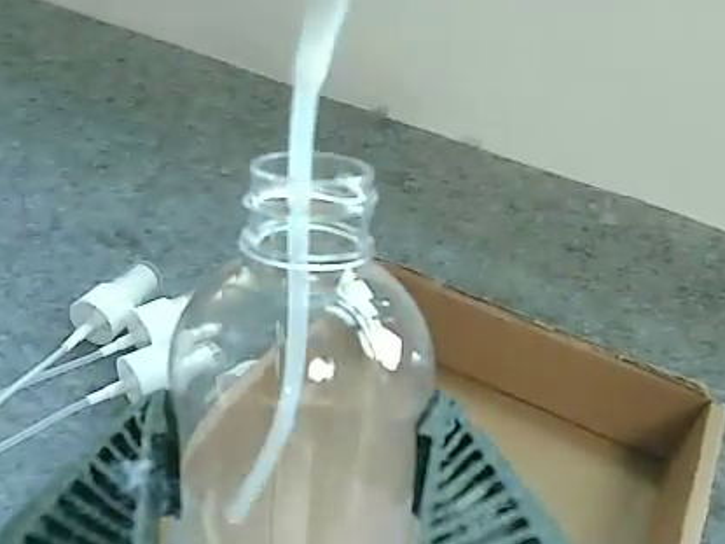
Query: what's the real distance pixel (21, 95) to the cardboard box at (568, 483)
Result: Roughly 16.1 inches.
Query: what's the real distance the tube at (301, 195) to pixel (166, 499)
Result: Roughly 1.9 inches.
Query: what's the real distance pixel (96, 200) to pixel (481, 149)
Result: Roughly 9.3 inches.
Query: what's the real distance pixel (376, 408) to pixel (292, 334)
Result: Roughly 0.7 inches.
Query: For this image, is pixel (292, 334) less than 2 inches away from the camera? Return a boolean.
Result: False
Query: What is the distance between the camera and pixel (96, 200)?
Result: Roughly 16.6 inches.
